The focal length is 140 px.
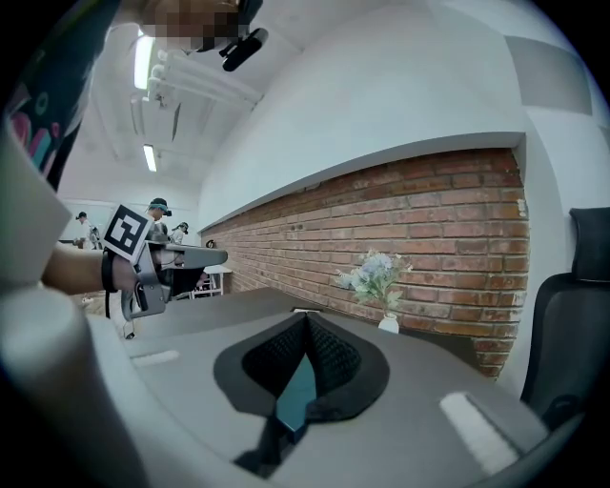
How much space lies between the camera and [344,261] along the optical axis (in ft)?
2.14

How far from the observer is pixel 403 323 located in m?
0.45

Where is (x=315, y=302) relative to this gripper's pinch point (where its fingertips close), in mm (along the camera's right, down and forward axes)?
(43, 279, 649)

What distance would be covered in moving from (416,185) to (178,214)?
4696mm

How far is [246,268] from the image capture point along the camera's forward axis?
4.422ft

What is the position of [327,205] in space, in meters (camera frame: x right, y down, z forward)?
(0.099, -0.193, 0.730)

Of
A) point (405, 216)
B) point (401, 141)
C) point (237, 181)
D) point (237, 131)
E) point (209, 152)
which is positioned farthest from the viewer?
point (209, 152)

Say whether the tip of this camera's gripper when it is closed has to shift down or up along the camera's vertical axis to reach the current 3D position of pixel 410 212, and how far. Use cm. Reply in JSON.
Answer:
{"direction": "up", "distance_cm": 16.7}

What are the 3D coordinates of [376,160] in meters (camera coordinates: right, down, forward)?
(0.267, -0.320, 0.485)

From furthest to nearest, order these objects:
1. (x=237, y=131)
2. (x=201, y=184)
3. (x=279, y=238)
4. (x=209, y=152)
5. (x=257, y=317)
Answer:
(x=201, y=184), (x=209, y=152), (x=237, y=131), (x=279, y=238), (x=257, y=317)

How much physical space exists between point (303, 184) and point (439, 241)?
67.3 centimetres

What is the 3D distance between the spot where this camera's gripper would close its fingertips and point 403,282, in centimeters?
52.8

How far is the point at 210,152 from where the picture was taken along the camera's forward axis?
2213 millimetres

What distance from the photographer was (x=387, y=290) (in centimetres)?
35.7

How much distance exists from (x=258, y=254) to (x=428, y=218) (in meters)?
1.16

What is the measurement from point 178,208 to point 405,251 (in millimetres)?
4696

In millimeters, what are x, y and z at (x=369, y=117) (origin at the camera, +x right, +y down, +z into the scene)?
(240, -492, 434)

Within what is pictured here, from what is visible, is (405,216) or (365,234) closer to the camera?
(405,216)

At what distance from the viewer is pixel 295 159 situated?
0.71 metres

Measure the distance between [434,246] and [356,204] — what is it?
358 mm

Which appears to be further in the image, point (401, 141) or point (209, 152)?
point (209, 152)

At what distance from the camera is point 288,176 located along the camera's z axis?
2.436 feet

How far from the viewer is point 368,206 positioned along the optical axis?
583 millimetres

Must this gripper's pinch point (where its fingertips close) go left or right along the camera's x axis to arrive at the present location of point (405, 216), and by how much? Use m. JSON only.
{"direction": "right", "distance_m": 0.376}

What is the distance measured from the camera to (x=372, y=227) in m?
0.57

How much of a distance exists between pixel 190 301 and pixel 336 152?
3.457 feet

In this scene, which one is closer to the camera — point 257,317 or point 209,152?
point 257,317
